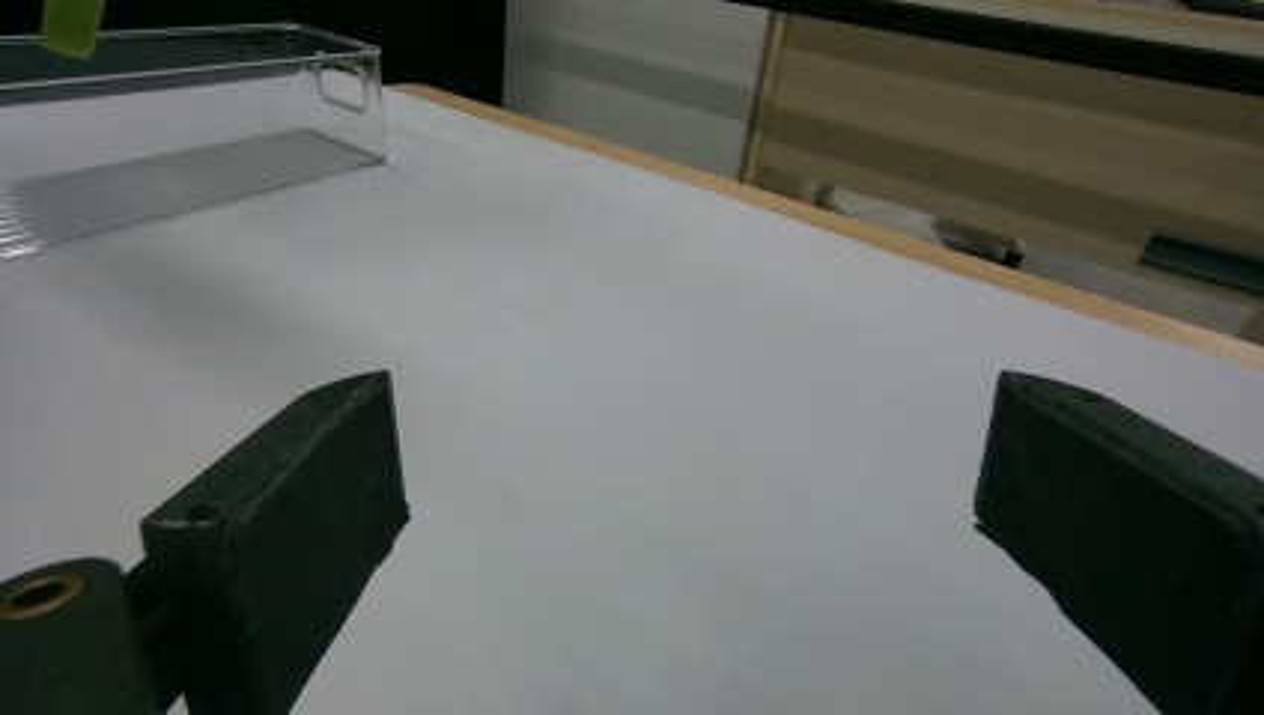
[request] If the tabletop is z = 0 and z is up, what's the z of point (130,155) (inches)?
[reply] around 1.4 in
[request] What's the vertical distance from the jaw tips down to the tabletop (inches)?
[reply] around 3.7 in
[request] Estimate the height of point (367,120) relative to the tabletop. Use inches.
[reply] around 1.2 in
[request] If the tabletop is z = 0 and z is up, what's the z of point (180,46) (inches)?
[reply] around 2.6 in
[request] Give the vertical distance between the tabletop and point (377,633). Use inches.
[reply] around 0.0 in
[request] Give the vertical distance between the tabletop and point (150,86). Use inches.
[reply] around 2.6 in
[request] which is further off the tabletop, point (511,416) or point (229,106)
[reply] point (229,106)
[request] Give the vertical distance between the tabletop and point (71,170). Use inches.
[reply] around 1.3 in
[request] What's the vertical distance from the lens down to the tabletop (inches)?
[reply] around 6.3 in
